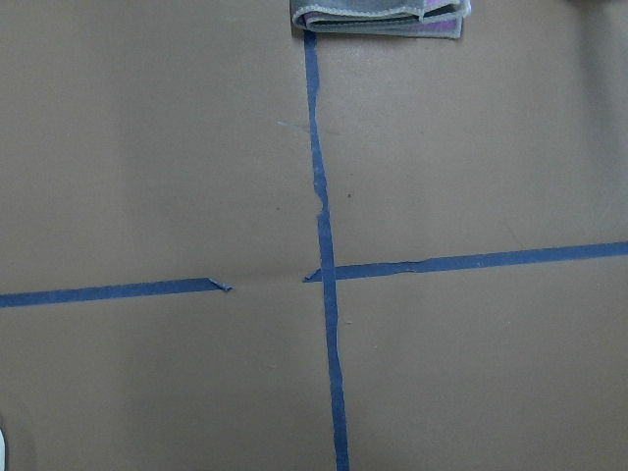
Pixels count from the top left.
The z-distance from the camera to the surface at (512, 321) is 33.5 centimetres.
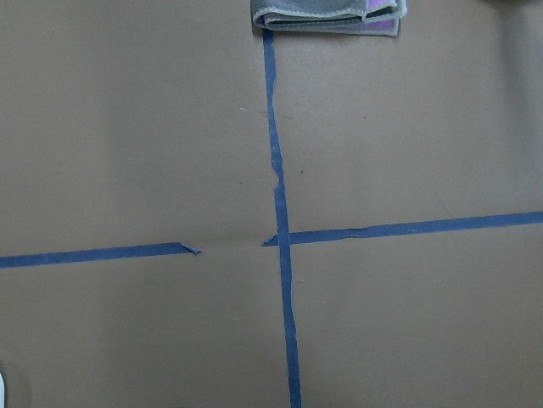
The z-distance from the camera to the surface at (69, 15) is 36.0 centimetres.
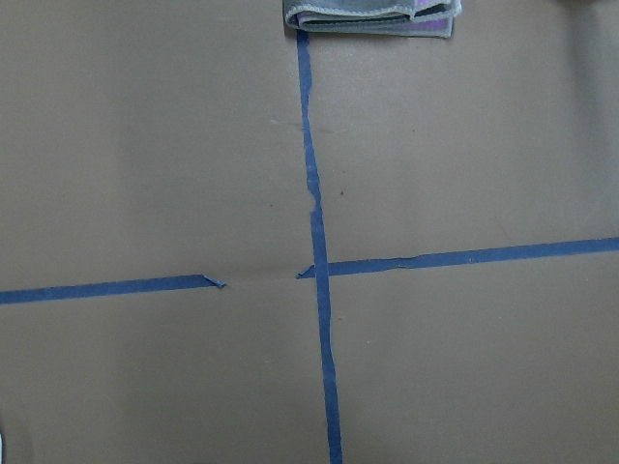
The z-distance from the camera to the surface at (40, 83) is 35.3 centimetres.
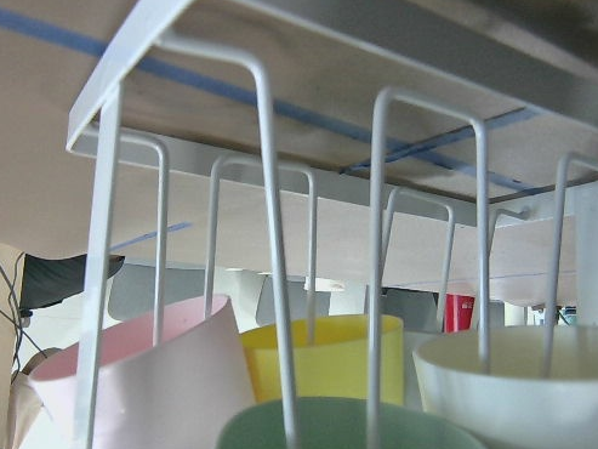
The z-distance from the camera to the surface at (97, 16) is 14.7 centimetres.
